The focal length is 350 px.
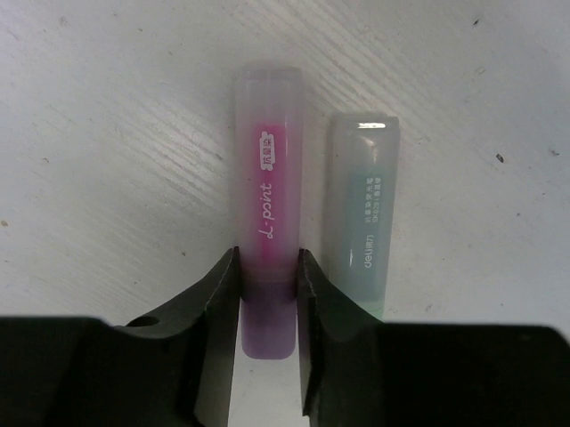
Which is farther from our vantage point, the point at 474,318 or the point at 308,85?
the point at 474,318

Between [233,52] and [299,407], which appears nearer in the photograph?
[233,52]

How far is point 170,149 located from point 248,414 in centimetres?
14.7

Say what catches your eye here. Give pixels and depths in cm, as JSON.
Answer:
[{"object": "green highlighter", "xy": [361, 214], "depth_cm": 13.6}, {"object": "pink highlighter", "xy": [268, 187], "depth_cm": 12.3}]

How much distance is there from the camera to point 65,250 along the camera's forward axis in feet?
0.479

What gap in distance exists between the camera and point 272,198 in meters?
0.124

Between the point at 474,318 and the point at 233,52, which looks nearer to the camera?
the point at 233,52

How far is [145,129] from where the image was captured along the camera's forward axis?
0.420ft

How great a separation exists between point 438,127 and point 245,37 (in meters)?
0.078

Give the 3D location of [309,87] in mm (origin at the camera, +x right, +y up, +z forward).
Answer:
(9, 47, 124)

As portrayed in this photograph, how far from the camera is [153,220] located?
5.60 inches

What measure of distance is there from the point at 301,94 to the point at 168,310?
3.20 inches

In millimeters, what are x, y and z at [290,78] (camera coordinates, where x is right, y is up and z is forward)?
(2, 46, 115)

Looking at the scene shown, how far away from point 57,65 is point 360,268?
0.438ft

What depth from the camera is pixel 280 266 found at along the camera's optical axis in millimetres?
133

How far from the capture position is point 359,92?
12.6 centimetres

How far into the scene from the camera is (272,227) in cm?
12.7

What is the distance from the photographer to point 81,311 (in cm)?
15.9
